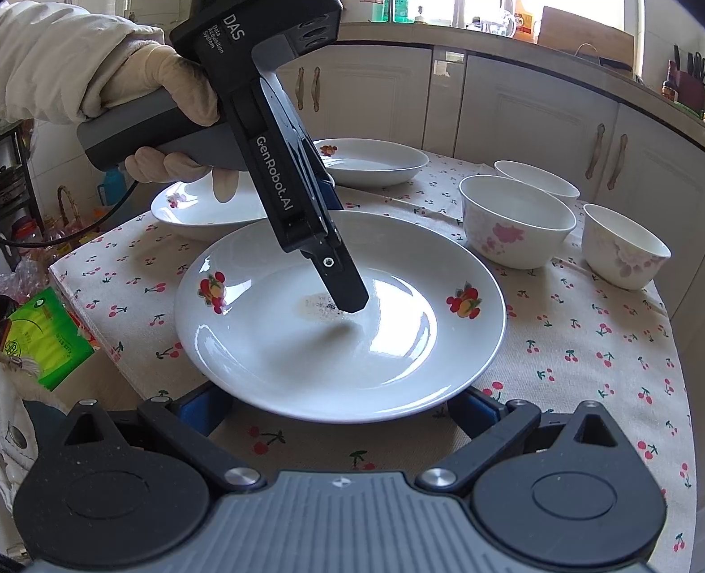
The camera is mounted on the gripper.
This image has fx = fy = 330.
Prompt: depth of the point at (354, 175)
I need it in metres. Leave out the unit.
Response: 0.355

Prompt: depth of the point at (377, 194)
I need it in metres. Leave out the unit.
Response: 0.377

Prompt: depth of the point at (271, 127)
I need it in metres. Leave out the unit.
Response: 0.125

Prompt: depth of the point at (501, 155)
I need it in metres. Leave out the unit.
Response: 0.706

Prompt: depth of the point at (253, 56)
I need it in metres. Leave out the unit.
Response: 0.126

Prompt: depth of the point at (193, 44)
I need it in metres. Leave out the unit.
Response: 0.117

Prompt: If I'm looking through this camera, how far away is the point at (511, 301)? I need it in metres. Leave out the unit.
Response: 0.223

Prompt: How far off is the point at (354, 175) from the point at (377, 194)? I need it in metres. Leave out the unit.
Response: 0.038

